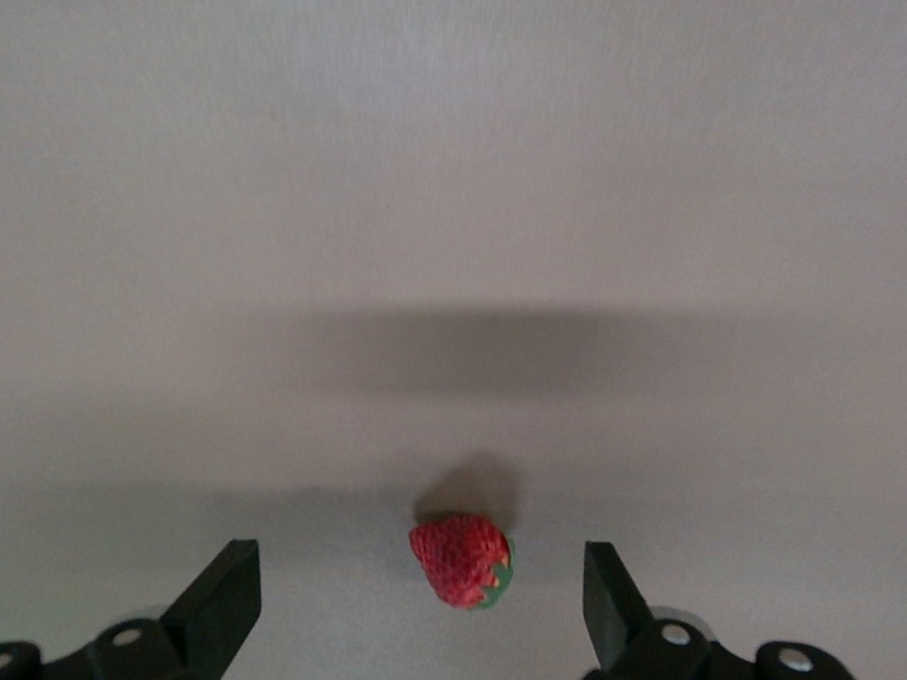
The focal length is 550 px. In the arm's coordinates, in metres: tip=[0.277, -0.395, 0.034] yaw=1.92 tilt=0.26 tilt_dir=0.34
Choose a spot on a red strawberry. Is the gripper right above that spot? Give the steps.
Red strawberry: pixel (464, 553)
Spot straight below the gripper: (429, 479)
Offset right in the image ≈ 0.013 m
Offset up in the image ≈ -0.015 m
Image right, in the arm's axes = (cos(yaw), sin(yaw)) = (cos(1.92), sin(1.92)) = (-0.342, 0.940)
Image up, in the arm's axes = (-sin(yaw), cos(yaw)) = (-0.940, -0.342)
Move = offset right · image right + offset up · image up = 0.013 · (-0.342, 0.940) + (-0.015) · (-0.940, -0.342) = (0.010, 0.017) m
Goal = tip + move = (0.277, -0.395) + (0.010, 0.017) = (0.287, -0.378) m
Distance to move = √(0.010² + 0.017²) = 0.01972 m
Lined up (within 0.02 m)? 0.01972 < 0.02, so yes
